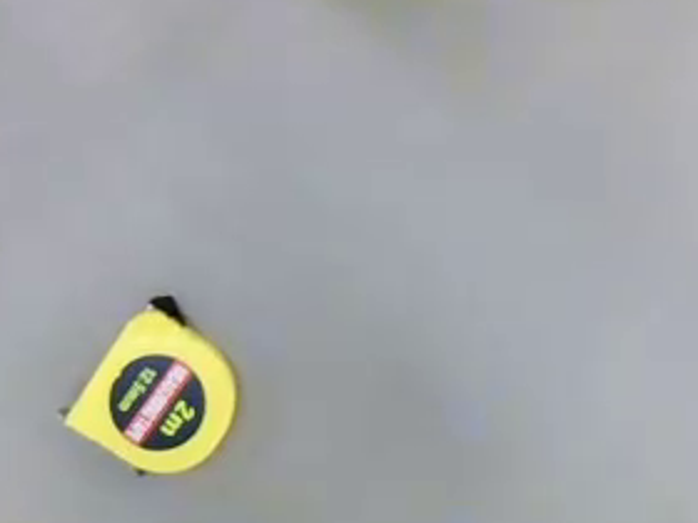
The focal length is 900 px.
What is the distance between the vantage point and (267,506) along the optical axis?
0.37 m

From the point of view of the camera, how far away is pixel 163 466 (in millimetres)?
349

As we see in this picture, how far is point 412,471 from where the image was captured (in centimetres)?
37.3

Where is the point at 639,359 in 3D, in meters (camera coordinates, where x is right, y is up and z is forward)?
(0.126, -0.040, 0.376)

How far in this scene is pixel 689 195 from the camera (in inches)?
14.83

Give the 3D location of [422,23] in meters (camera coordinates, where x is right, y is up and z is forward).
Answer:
(0.031, 0.101, 0.374)

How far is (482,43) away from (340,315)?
5.11 inches

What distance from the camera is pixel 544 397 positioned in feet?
1.23

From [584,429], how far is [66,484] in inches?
8.88

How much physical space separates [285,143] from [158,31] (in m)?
0.07

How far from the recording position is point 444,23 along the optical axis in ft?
1.23

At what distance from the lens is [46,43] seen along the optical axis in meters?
0.37

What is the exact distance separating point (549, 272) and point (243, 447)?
14.8 centimetres

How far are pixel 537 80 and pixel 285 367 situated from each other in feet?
0.53

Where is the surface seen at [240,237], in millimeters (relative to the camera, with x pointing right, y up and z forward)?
(-45, 10, 372)

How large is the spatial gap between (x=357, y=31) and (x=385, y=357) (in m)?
0.14

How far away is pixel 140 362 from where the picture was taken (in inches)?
13.69

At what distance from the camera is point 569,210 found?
37.6 cm
